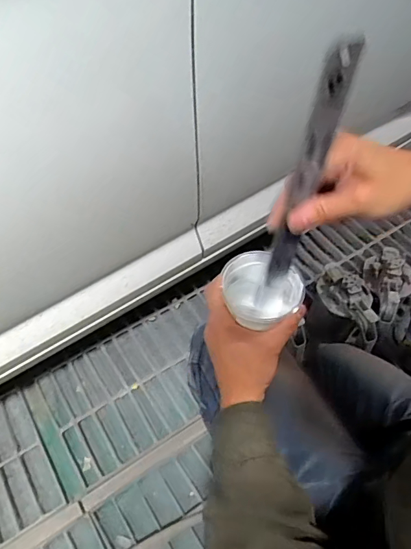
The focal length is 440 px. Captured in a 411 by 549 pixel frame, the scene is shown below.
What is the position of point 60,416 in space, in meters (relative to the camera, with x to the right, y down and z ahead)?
(-0.306, 0.300, 0.923)

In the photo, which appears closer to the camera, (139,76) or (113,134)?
(139,76)

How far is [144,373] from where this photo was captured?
1.003m

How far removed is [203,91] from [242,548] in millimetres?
518

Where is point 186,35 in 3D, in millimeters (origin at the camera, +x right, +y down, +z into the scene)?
(-22, -277, 506)

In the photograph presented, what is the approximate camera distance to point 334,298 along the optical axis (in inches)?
35.54

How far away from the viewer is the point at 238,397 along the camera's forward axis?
0.439m

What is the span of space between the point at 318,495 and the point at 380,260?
0.587 meters

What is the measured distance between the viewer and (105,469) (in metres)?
0.873

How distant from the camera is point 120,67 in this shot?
0.592 metres

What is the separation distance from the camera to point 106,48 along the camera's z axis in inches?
22.32

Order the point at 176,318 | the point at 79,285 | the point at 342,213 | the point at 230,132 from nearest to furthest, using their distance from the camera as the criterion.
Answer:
the point at 342,213
the point at 230,132
the point at 79,285
the point at 176,318

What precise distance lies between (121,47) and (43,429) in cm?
74.3

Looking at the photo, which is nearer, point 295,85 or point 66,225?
point 295,85

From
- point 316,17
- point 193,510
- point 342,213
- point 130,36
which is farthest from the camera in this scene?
point 193,510

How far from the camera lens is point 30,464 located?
0.875 m

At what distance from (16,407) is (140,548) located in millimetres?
389

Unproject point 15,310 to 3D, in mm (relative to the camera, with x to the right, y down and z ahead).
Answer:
(-384, 73, 883)

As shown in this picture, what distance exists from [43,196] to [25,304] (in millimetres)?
229

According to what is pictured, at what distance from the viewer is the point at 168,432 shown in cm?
92.2

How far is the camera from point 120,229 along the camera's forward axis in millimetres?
887

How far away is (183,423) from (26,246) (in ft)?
1.594
